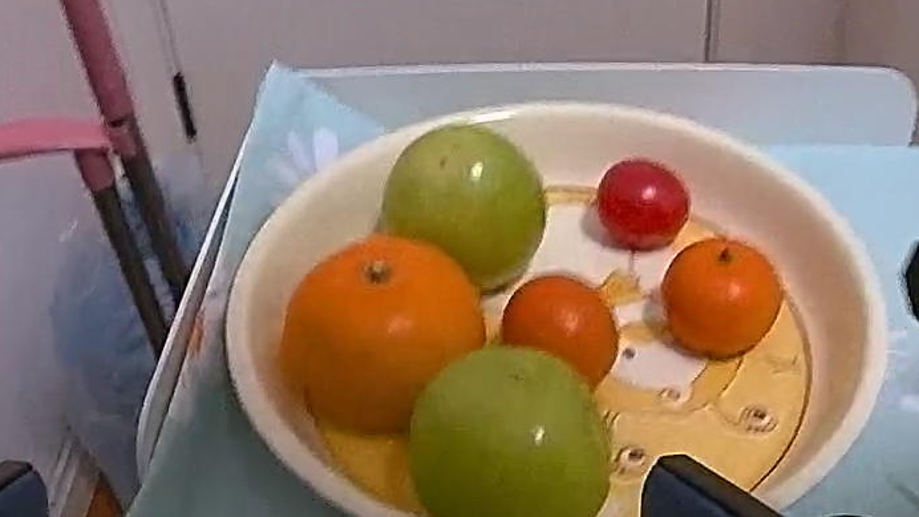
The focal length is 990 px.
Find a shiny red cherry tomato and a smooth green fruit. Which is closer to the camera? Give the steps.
Shiny red cherry tomato: at (646, 206), depth ≈ 32.7 cm
Smooth green fruit: at (505, 445), depth ≈ 22.7 cm
Depths: 22.7 < 32.7
Answer: smooth green fruit
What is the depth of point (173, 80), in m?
1.430
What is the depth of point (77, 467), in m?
1.204
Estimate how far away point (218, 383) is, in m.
0.286
